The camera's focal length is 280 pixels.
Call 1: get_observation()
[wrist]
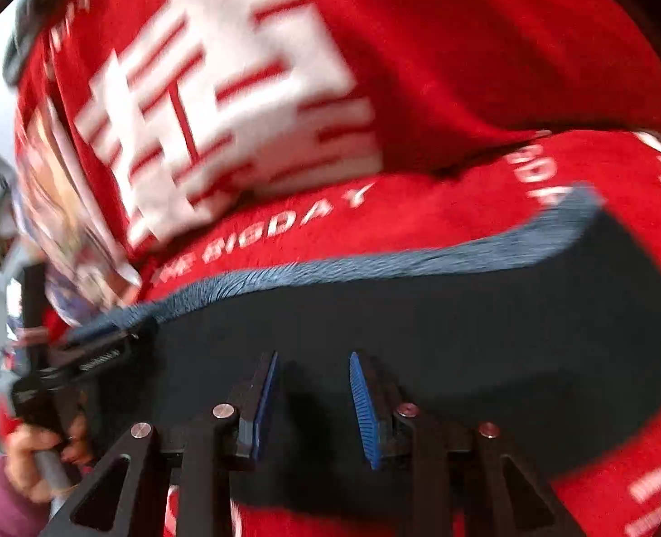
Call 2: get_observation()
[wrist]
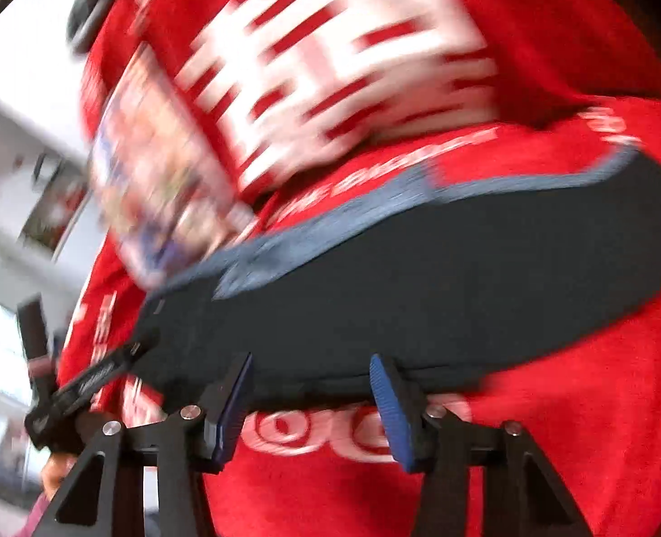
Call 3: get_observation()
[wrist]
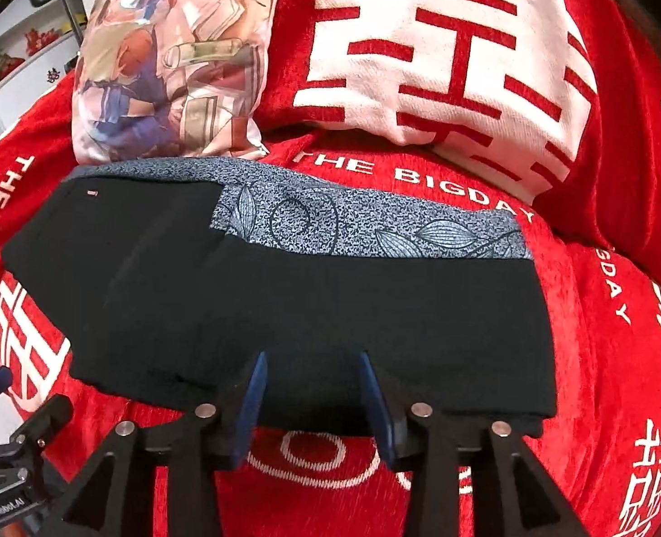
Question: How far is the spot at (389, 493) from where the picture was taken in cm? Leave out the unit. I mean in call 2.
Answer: 11.1

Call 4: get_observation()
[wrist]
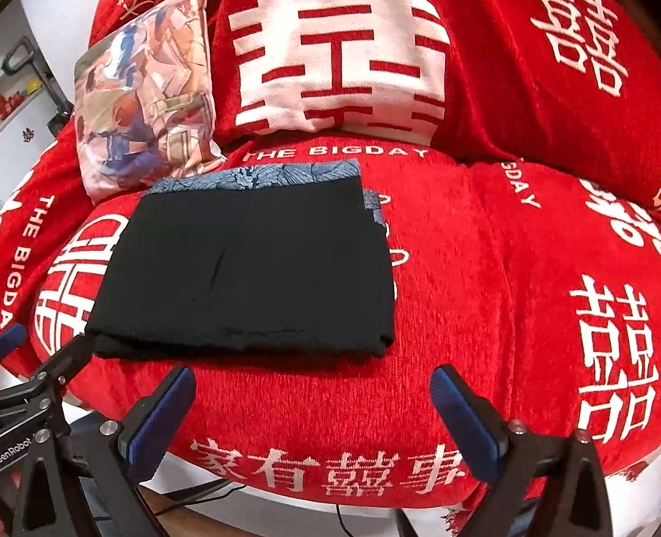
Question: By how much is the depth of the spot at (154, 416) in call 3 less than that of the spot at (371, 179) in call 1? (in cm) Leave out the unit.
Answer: 14.2

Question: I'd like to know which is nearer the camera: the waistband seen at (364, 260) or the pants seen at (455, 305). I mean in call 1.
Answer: pants

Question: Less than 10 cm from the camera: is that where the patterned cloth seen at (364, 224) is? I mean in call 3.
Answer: no

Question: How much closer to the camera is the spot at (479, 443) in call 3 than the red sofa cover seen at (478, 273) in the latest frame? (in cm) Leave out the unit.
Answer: 22.5

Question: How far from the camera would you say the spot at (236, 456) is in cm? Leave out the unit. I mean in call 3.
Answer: 6.1

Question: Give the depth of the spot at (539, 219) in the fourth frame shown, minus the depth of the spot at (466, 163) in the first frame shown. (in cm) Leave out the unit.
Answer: 8.3

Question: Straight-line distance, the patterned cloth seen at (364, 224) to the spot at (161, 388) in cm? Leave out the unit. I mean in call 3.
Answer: 15.8

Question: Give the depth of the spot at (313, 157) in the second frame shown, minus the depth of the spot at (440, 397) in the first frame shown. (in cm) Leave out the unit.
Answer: 23.0

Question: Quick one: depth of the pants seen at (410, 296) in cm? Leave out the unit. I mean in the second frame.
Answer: 17.3

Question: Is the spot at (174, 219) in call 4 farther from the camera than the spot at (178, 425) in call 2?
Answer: yes

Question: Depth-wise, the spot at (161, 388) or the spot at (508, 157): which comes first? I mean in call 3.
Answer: spot at (161, 388)

